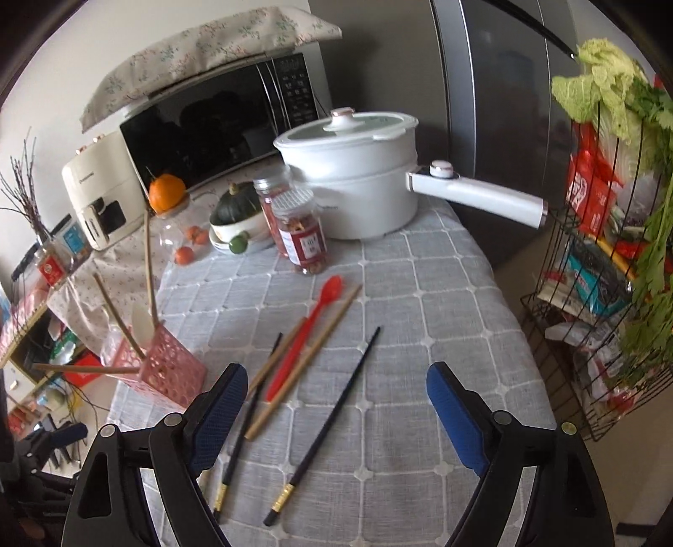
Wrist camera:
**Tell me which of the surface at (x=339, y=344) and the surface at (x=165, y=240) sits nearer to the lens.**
surface at (x=339, y=344)

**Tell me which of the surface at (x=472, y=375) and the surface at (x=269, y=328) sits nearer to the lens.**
surface at (x=472, y=375)

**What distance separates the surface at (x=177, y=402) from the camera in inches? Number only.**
9.2

